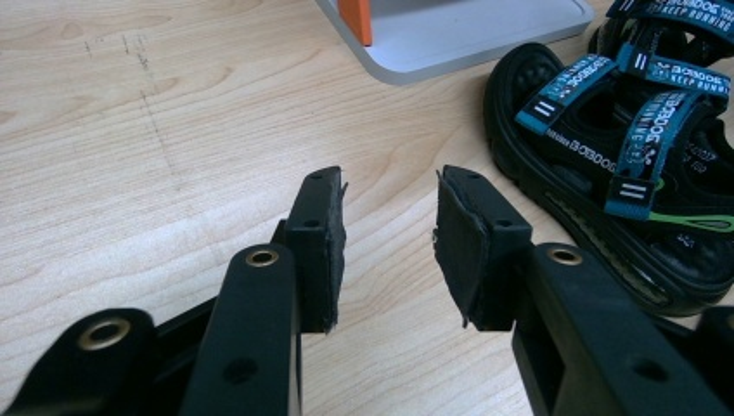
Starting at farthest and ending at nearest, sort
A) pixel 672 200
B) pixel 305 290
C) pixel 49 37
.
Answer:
pixel 49 37
pixel 672 200
pixel 305 290

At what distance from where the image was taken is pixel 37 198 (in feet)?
0.58

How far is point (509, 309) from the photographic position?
8.4 centimetres

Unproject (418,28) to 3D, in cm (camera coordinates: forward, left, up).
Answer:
(28.8, -3.9, 13.8)

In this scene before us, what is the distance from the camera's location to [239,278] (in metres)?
0.07

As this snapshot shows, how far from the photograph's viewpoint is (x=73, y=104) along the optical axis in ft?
0.68

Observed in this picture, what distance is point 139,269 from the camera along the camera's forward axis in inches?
6.78

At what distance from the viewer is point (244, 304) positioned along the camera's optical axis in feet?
0.21

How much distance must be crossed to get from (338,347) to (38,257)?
14.0cm

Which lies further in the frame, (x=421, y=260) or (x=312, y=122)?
(x=312, y=122)

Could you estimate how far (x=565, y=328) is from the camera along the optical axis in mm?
60

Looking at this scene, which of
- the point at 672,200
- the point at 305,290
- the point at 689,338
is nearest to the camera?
the point at 689,338

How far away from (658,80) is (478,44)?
12.7cm

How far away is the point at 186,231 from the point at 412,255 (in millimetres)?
117

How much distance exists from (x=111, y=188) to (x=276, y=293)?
168 millimetres

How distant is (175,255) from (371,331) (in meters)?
0.10

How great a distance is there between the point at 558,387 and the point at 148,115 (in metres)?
0.23

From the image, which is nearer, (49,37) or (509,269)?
(509,269)

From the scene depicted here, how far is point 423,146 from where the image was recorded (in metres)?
0.24

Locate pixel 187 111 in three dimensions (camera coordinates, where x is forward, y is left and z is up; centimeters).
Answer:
(21.9, 10.5, 5.7)

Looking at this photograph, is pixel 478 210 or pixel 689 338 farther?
pixel 478 210

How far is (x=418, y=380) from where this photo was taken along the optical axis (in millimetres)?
174

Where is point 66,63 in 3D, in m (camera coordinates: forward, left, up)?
(0.218, 0.176, 0.085)
